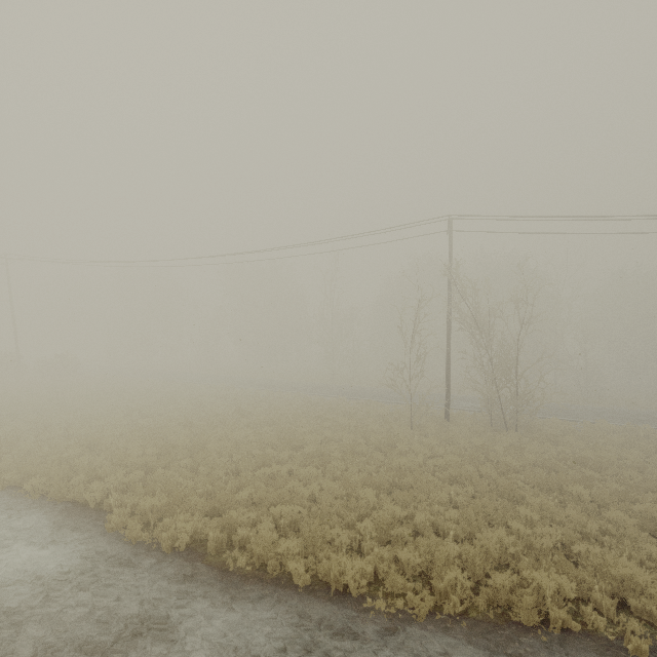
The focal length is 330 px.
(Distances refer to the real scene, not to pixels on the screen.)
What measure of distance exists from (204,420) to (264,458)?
24.7 ft

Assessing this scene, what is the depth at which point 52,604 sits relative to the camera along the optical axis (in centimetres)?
614

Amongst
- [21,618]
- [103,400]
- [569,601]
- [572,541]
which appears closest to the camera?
[21,618]

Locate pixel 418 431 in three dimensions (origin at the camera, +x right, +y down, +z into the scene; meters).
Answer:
(4.63, 5.31, 16.92)

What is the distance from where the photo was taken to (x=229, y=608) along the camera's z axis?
6.14 m

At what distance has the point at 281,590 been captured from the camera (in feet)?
21.5

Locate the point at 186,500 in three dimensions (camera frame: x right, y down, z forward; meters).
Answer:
(-3.85, 4.66, 8.91)

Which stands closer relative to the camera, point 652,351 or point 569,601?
point 569,601

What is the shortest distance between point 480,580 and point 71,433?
16978 millimetres

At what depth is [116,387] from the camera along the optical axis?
27406 mm

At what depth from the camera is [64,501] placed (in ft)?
31.9

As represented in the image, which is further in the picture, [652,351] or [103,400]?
[652,351]

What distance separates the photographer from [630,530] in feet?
26.2

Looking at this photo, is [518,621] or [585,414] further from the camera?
[585,414]

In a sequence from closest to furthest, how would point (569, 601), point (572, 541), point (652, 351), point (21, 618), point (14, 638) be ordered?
1. point (14, 638)
2. point (21, 618)
3. point (569, 601)
4. point (572, 541)
5. point (652, 351)

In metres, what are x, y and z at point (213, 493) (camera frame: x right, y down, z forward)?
(-3.56, 5.07, 10.12)

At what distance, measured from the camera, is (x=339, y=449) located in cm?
1403

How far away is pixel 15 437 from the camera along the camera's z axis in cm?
1440
